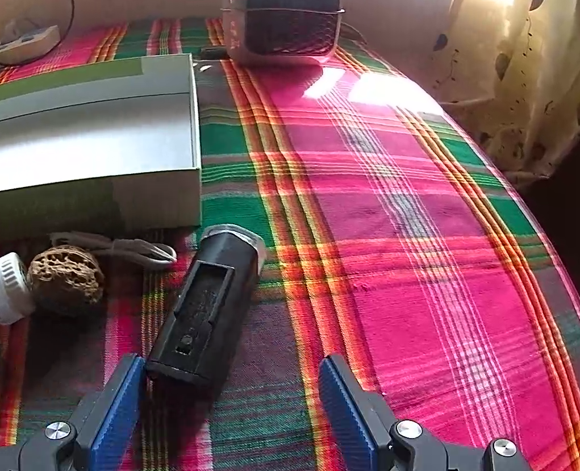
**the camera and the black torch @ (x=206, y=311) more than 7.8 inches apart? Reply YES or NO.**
NO

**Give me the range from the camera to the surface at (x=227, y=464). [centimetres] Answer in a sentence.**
The z-distance from the camera to the surface at (x=227, y=464) is 9.8 centimetres.

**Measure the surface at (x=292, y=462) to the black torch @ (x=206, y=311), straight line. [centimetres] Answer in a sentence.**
The estimated distance from the black torch @ (x=206, y=311) to the surface at (x=292, y=462) is 6.2 centimetres.

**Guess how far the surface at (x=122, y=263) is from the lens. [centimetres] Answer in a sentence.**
The distance between the lens and the surface at (x=122, y=263) is 14.3 centimetres.

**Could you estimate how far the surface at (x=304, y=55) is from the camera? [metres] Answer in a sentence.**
The estimated depth of the surface at (x=304, y=55) from the camera is 0.311 metres.

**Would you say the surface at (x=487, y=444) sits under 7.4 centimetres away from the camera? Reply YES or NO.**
NO

